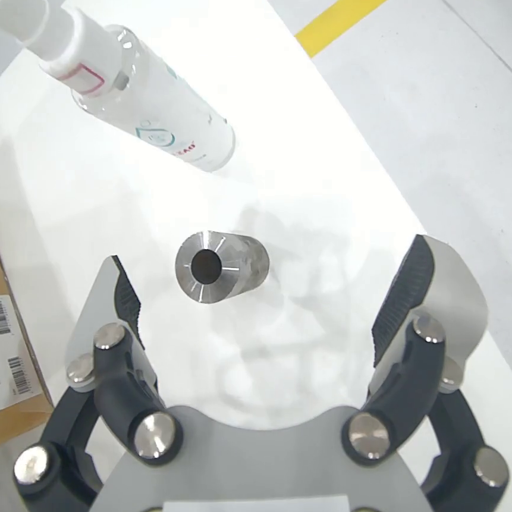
Operator: How wide is the metal cylinder, so I know how far to open the claw, in cm? Reply in plain English.
Robot: Side to side, the width of the metal cylinder is about 3.3cm.
Operator: Using depth, how far is the metal cylinder at pixel (219,268) from the white bottle at pixel (142,103), in cm? Reply in plain English.
Robot: The direct distance between the metal cylinder and the white bottle works out to 8.4cm.
Operator: How far from the camera would you say the white bottle is, in cm? Reply in plain English.
Robot: The white bottle appears at a camera distance of 12.6cm.
